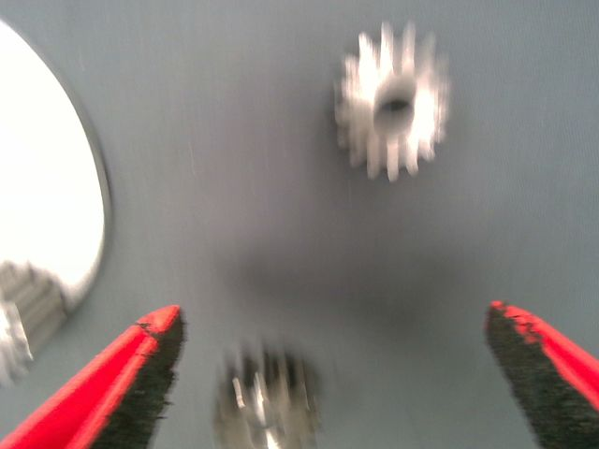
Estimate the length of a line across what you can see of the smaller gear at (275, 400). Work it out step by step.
Actual size ≈ 5.2 cm
Opposite edges: (217, 400), (314, 400)
Size in the image = 314 − 217 = 97 px
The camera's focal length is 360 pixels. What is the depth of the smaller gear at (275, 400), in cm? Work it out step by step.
Distance from the camera = focal length × actual size / size in the image = 360 × 5.2 / 97 = 19.3 cm
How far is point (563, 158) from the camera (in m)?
0.171
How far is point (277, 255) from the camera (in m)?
0.168
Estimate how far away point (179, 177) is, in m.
0.151
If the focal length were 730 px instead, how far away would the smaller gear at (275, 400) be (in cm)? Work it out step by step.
Distance from the camera = focal length × actual size / size in the image = 730 × 5.2 / 97 = 39.1 cm
